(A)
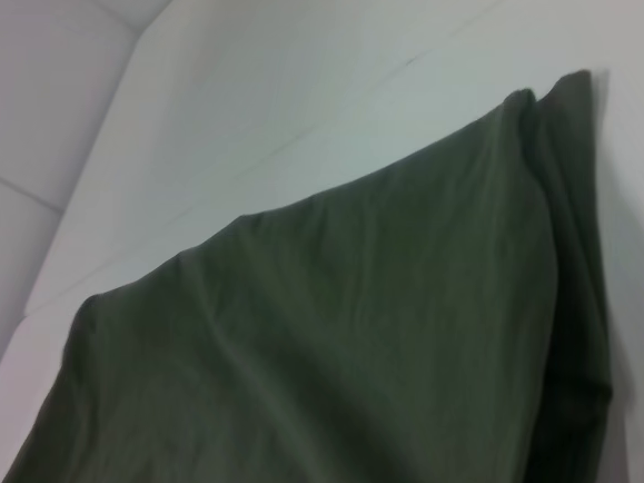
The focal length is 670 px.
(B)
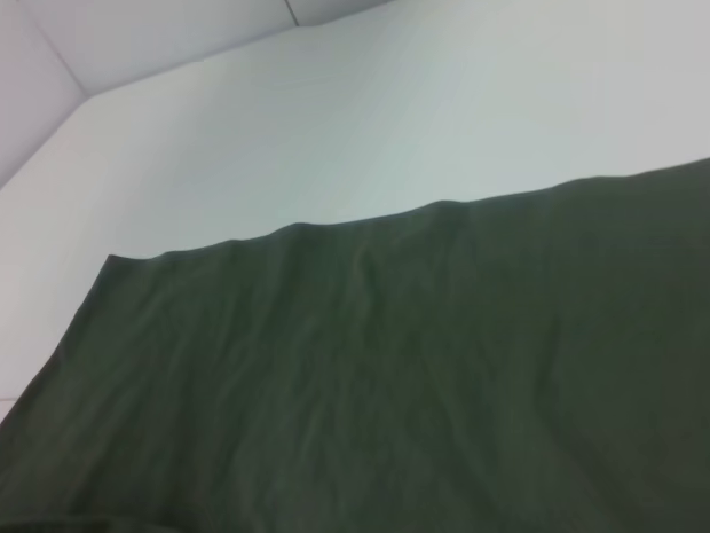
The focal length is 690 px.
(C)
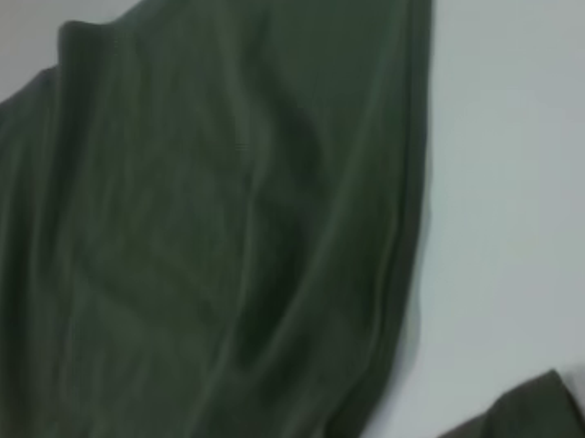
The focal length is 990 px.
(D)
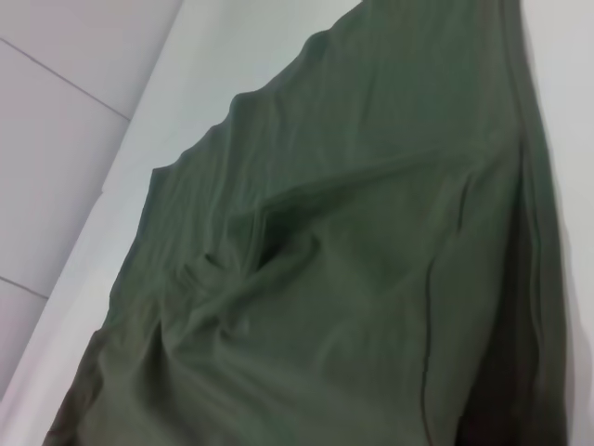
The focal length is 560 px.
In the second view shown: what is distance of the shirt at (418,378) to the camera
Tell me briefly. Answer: The camera is separated from the shirt at (418,378) by 37.9 cm.
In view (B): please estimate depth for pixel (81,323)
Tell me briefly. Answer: The estimated depth of pixel (81,323) from the camera is 58.0 cm.
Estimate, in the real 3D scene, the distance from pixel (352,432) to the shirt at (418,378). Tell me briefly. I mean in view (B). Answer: As the crow flies, pixel (352,432) to the shirt at (418,378) is 4.6 cm.
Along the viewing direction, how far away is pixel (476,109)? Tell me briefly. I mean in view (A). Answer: The camera is separated from pixel (476,109) by 37.8 cm.
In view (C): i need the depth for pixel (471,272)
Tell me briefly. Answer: From where the picture was taken, pixel (471,272) is about 34.7 cm away.
